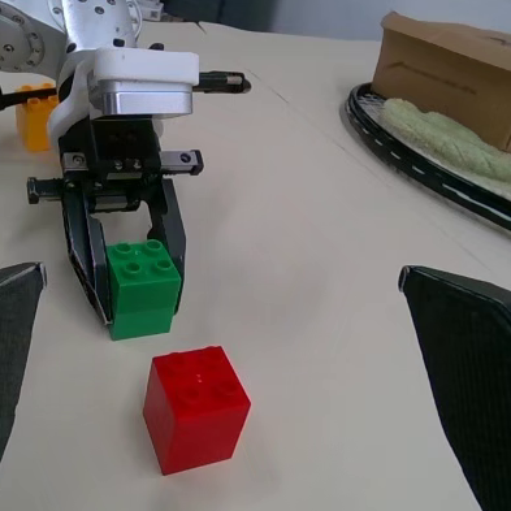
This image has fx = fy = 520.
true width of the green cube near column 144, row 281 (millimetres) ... 33
